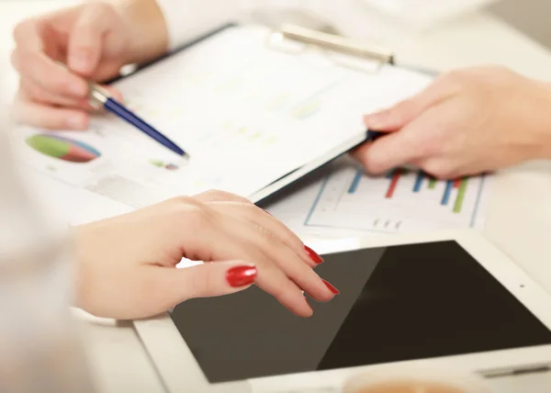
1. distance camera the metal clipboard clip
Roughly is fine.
784 mm
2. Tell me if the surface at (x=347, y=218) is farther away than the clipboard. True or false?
false
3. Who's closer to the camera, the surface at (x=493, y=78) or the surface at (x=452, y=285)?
the surface at (x=452, y=285)
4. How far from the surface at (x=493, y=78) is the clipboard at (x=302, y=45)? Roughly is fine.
163 mm
